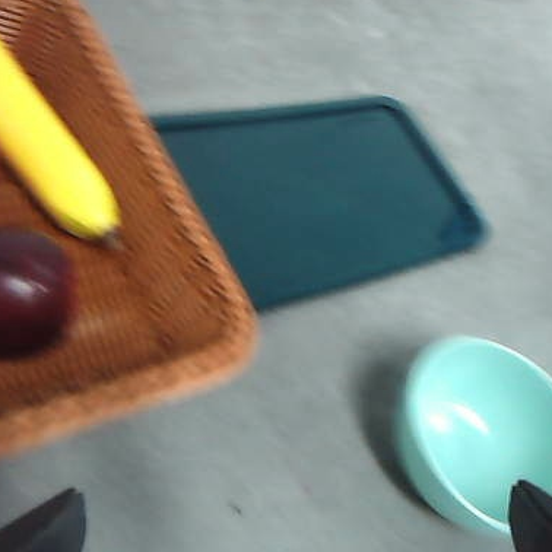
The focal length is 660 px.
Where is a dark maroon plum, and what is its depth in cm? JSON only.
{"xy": [5, 278], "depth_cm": 29.6}
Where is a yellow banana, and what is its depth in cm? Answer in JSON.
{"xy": [47, 156], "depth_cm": 36.2}
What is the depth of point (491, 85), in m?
0.679
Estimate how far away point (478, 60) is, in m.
0.693
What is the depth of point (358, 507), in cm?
39.0
